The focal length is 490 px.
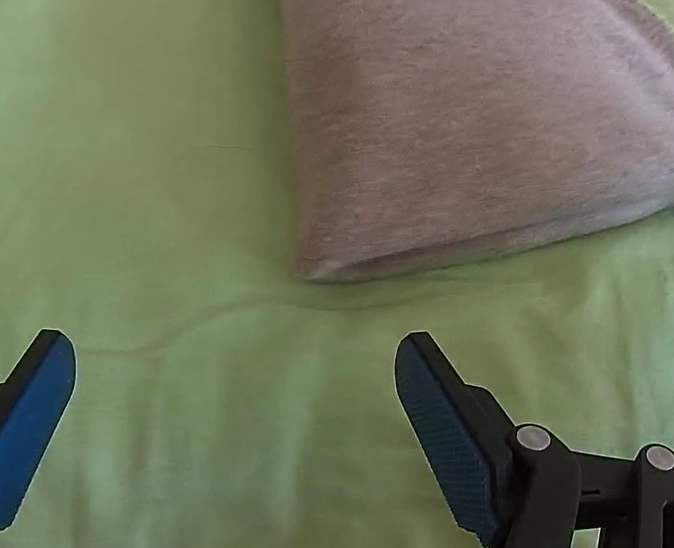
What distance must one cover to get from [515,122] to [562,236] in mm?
53

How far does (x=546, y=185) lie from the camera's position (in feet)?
0.525

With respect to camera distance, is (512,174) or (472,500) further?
(512,174)

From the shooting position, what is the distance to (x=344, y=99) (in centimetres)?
15.5

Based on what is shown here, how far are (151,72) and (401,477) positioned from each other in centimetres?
22.1

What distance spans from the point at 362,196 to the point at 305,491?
0.310 feet

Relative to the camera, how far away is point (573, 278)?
7.07 inches

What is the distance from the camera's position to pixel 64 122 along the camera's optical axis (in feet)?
0.693

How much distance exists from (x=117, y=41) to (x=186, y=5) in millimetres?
51

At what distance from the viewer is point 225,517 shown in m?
0.143

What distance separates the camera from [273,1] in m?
0.262

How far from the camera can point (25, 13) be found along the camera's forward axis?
261 mm

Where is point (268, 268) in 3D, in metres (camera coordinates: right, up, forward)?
(-0.025, 0.002, 0.179)

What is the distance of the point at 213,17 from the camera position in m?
0.253

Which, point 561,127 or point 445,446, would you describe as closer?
point 445,446

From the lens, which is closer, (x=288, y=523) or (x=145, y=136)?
(x=288, y=523)

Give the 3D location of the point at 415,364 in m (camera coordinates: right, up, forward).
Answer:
(0.019, -0.021, 0.115)

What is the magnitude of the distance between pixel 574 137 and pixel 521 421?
0.101 m

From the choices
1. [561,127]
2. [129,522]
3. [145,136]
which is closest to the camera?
[129,522]

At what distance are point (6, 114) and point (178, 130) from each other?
0.108 m

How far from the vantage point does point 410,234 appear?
15.8 centimetres

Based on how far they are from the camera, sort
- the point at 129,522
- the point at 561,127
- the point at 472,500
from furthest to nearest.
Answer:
1. the point at 561,127
2. the point at 129,522
3. the point at 472,500

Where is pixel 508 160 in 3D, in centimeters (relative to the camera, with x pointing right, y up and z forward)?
(5.9, 3.6, 15.6)
